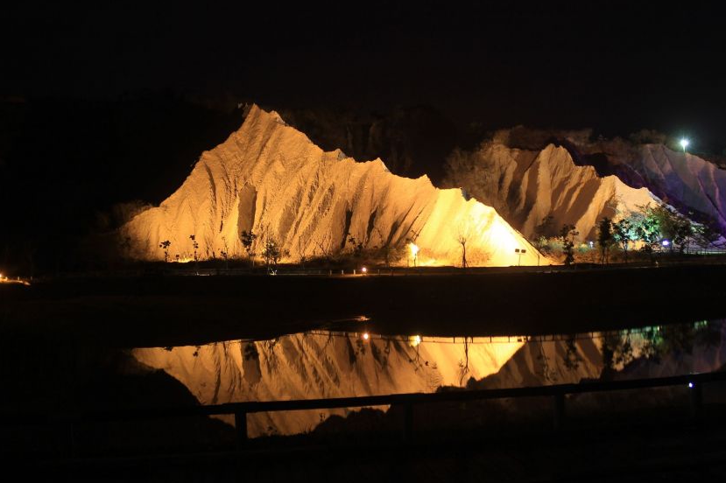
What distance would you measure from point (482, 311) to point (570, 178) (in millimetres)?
33851

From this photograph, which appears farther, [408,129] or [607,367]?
[408,129]

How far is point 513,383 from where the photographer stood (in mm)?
19075

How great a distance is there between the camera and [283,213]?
56.0 meters

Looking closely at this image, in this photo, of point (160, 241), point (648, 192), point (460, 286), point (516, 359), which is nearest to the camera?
point (516, 359)

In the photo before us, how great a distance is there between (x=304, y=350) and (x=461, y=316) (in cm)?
1202

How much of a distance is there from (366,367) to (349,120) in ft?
152

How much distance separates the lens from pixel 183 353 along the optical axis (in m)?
26.4

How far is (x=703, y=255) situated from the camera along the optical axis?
59.1m

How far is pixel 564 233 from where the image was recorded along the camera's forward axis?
58789 millimetres

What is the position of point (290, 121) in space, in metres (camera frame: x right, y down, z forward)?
(-6.40, -10.60, 60.66)

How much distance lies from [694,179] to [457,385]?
7208cm

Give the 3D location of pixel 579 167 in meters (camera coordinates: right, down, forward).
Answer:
(20.67, -7.08, 66.67)

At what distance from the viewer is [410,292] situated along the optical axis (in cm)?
3875

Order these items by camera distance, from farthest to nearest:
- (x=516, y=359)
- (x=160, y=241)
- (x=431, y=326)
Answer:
(x=160, y=241) > (x=431, y=326) > (x=516, y=359)

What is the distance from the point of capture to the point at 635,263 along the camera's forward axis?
51760 mm

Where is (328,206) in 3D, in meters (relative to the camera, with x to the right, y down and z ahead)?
(-2.73, -2.76, 55.15)

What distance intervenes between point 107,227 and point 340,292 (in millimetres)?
27335

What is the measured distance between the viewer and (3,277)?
47.1 m

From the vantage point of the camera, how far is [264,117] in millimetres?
58801

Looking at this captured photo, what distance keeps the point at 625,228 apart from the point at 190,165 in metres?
38.5

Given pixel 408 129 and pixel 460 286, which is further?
pixel 408 129

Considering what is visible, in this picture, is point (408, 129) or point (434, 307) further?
point (408, 129)
